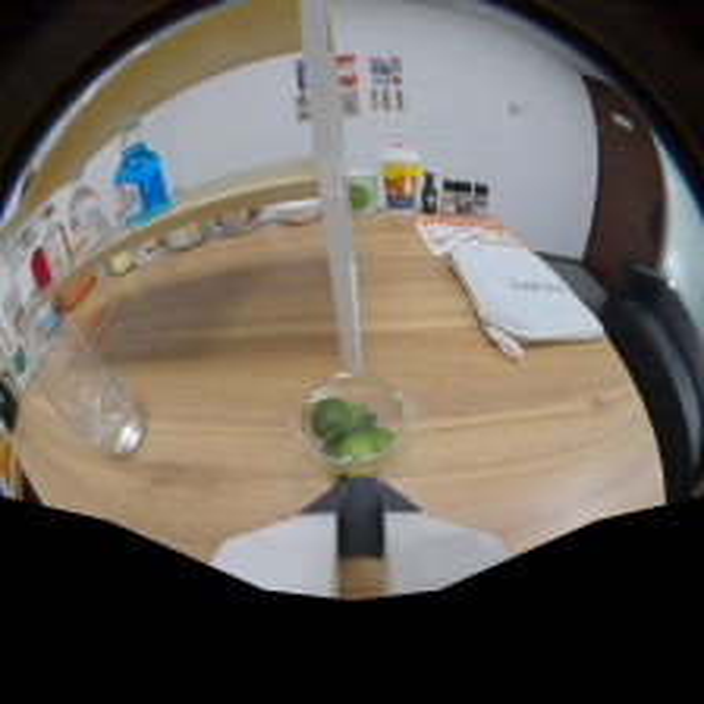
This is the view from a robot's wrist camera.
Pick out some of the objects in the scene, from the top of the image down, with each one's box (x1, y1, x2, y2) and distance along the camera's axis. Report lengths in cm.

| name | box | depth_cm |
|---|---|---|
| small dark bottle | [421, 173, 437, 214] | 50.8 |
| spice jar | [440, 179, 456, 217] | 50.4 |
| spice jar | [471, 182, 490, 217] | 49.9 |
| spice jar | [456, 182, 471, 214] | 48.4 |
| green lime | [349, 185, 371, 211] | 48.9 |
| white bowl | [273, 198, 321, 223] | 49.4 |
| white fabric pouch | [446, 245, 603, 358] | 26.4 |

